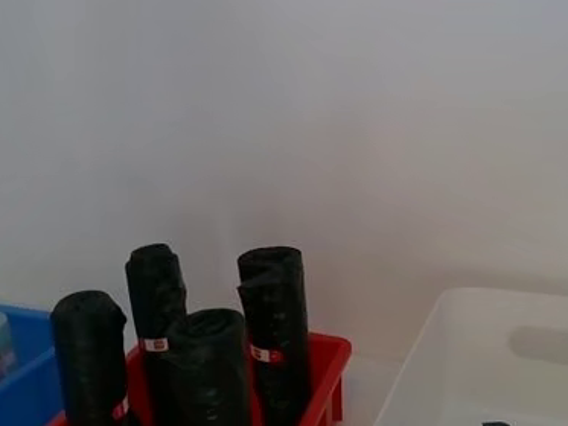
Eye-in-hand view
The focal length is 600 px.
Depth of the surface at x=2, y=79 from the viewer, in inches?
26.2 in
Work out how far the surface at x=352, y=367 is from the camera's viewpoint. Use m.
0.596 m
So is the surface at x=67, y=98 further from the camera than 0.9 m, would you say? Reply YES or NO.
NO
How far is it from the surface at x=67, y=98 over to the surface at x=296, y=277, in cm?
35.3 cm
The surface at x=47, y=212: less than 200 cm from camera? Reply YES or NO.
YES
